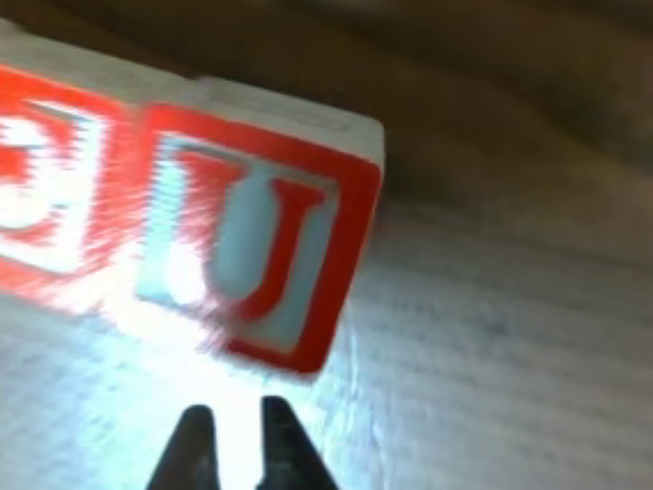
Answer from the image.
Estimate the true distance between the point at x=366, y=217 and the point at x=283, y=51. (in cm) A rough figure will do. Approximately 4 cm
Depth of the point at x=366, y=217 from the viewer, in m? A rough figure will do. Approximately 0.09 m
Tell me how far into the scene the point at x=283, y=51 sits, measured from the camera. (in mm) Approximately 112 mm
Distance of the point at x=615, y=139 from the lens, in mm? Approximately 113 mm
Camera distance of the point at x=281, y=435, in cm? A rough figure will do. Approximately 8 cm
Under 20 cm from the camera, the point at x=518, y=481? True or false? True
